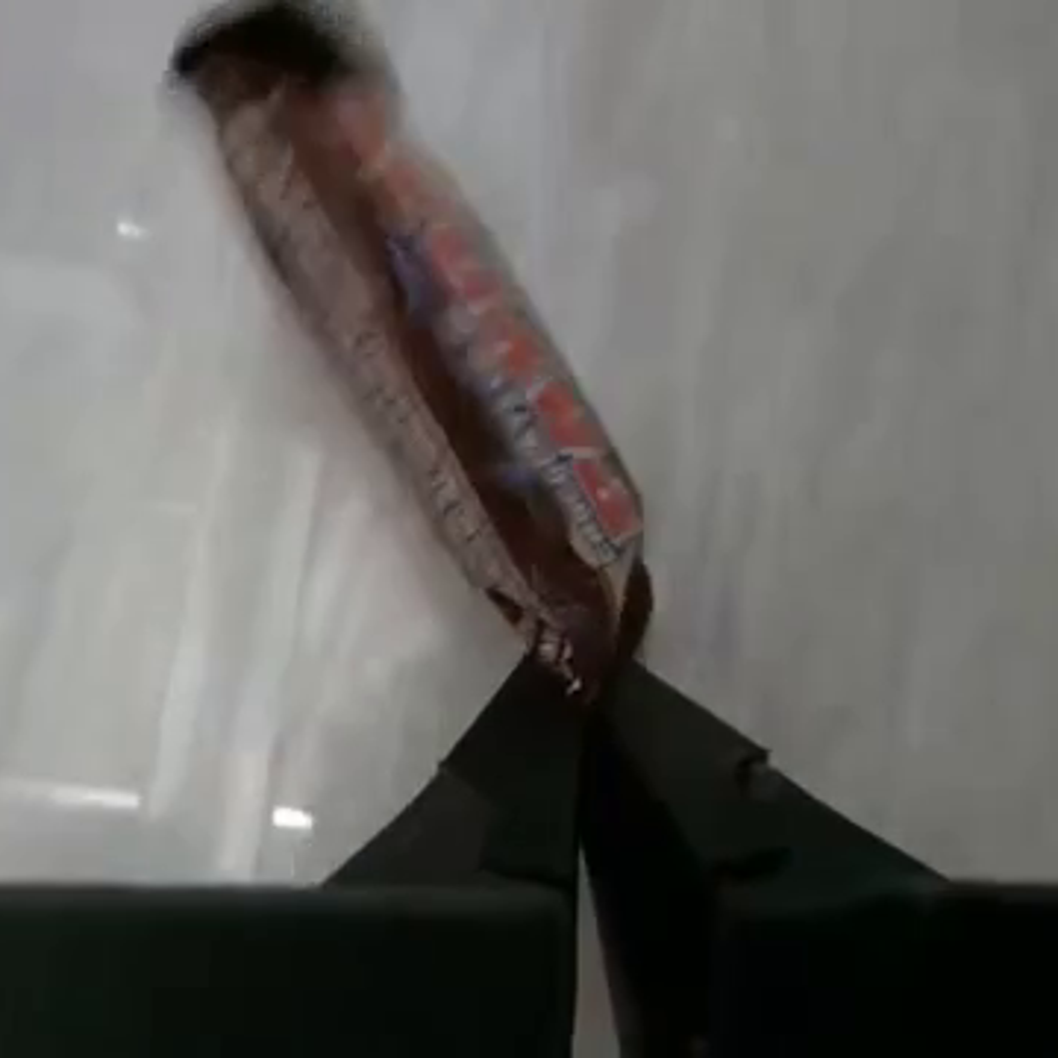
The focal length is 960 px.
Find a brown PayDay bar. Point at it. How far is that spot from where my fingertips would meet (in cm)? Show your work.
Where the fingertips would meet: at (575, 706), depth ≈ 11.0 cm
Brown PayDay bar: at (377, 245), depth ≈ 11.1 cm
Ahead = object depth − fingertip depth = 11.1 − 11.0 = 0.1 cm
Right of the fingertips ≈ -2.3 cm
Down from the fingertips ≈ -5.3 cm
Total distance = √(ahead² + right² + down²) = √(0.1² + (-2.3)² + (-5.3)²) = 5.8 cm
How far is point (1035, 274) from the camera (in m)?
0.134
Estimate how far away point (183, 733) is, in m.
0.114
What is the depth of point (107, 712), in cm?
11.4
